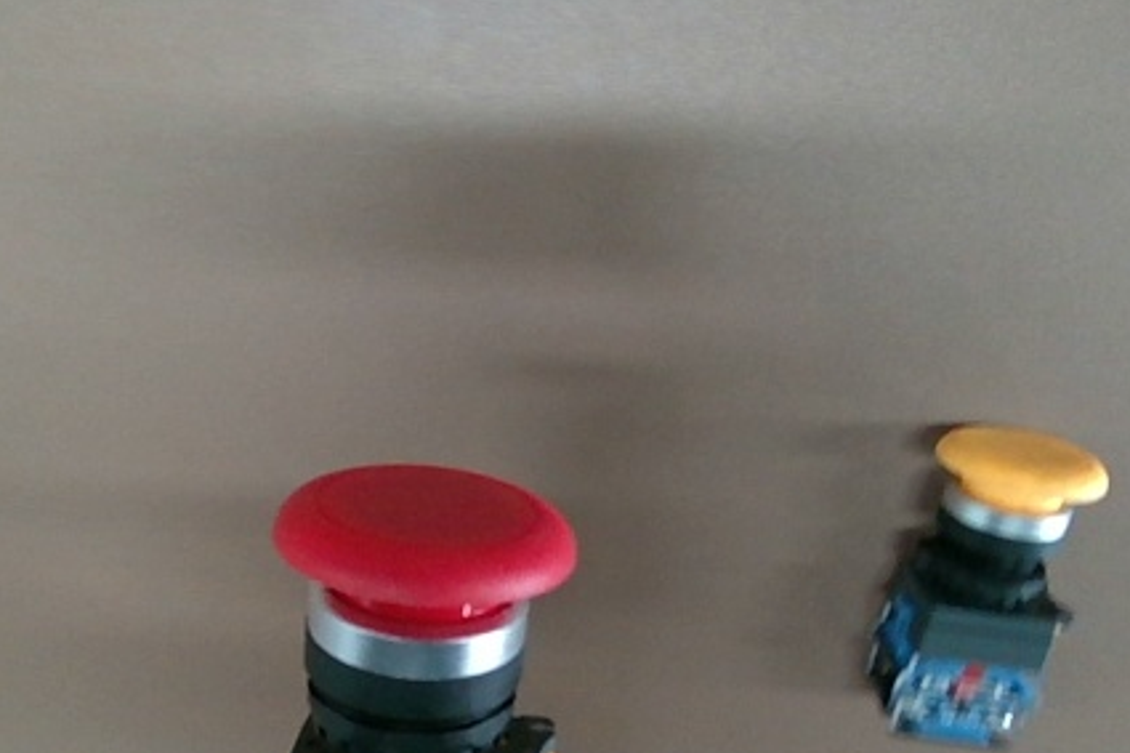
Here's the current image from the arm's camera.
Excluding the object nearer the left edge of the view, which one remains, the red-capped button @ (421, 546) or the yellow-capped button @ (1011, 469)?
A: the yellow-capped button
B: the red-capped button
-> A
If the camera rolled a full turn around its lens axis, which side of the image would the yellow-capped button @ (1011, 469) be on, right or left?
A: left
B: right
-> B
